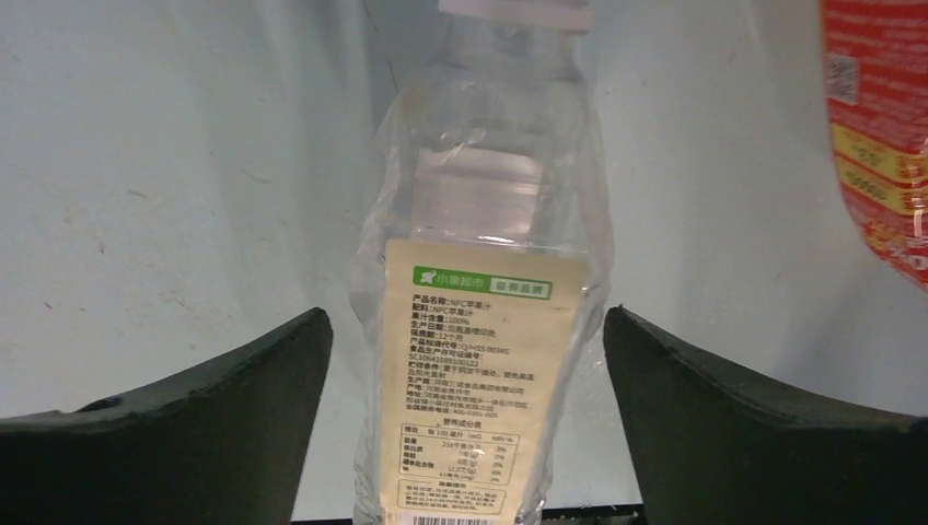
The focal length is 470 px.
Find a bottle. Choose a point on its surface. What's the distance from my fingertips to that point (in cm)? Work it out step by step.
Where the fingertips would meet: pixel (465, 320), depth ≈ 14.9 cm
Bottle: pixel (485, 259), depth ≈ 11.7 cm
Forward = object depth - fingertip depth = 11.7 - 14.9 = -3.2 cm
Right of the fingertips ≈ 0.5 cm
Down from the fingertips ≈ -1.9 cm
Total distance = √(forward² + right² + down²) = √((-3.2)² + 0.5² + (-1.9)²) = 3.8 cm
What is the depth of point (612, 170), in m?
0.19
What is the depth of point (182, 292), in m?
0.22
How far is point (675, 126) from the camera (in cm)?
18.0
